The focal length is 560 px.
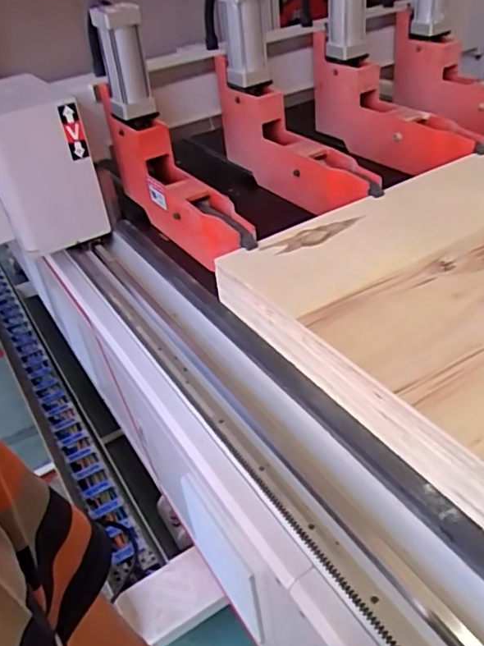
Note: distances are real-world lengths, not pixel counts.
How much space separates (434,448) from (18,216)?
123.7 cm

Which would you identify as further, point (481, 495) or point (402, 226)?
point (402, 226)

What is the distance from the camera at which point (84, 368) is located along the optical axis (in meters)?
2.009

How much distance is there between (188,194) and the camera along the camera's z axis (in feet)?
4.323

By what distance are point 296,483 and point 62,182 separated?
101.0cm

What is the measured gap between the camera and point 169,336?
120.7cm

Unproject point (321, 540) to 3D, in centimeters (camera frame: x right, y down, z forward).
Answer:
(11.1, 30.2, 77.2)

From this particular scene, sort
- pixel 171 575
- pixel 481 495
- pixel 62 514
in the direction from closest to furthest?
1. pixel 62 514
2. pixel 481 495
3. pixel 171 575

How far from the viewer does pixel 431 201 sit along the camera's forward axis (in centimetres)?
125.1

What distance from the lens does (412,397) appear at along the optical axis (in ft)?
2.462

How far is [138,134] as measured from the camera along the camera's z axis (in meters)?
1.370

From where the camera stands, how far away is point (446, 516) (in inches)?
29.10

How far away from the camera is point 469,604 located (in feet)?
2.292

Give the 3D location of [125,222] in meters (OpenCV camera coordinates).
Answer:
(-0.326, -0.282, 1.552)

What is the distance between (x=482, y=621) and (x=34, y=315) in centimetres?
209.3

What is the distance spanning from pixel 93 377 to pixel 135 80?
39.51 inches

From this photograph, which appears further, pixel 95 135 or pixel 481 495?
pixel 95 135

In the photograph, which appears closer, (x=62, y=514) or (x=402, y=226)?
(x=62, y=514)

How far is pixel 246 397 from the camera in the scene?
1.014 meters

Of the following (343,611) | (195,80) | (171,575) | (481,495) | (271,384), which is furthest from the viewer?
(195,80)

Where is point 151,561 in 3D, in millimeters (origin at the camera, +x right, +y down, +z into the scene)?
(-233, 614, 1433)

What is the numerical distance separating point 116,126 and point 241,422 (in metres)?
0.866

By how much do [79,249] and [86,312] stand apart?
18.6cm
